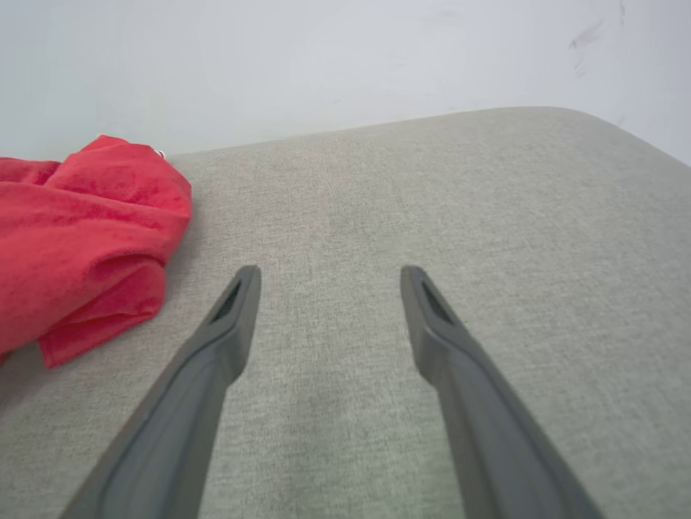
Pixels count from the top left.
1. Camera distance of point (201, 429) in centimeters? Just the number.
6.6
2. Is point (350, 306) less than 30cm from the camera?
yes
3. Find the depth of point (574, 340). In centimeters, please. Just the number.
16.2
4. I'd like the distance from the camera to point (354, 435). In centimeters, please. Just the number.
13.6
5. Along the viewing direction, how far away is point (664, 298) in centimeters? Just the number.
17.8
